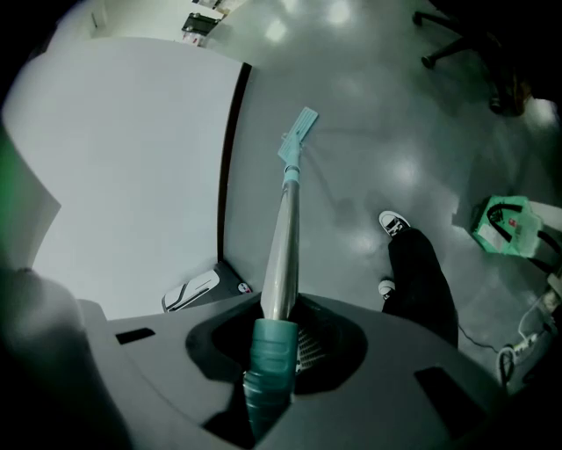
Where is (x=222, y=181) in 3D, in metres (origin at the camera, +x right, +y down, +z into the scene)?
(-0.687, -0.511, 1.430)

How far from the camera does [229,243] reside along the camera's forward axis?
1789 mm

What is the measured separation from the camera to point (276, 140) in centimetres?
92.0

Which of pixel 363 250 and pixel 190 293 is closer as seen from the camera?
pixel 363 250

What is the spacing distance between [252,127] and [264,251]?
119.5cm

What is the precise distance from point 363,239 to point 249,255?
1208mm

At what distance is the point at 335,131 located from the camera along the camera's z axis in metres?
0.651

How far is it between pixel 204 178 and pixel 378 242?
160.8 cm

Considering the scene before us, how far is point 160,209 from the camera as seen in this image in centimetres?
103.6

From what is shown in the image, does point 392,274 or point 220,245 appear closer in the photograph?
point 392,274

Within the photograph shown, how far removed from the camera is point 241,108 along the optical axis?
105.7cm

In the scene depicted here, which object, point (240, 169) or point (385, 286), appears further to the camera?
point (240, 169)

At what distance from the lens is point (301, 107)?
72.4 cm

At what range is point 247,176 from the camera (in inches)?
48.27

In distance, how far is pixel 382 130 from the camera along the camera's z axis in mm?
494

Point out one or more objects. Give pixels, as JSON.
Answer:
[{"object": "flat mop", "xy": [286, 220]}]

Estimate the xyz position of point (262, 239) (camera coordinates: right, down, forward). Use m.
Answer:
(-0.183, 0.139, 1.292)

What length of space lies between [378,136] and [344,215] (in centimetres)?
47.6
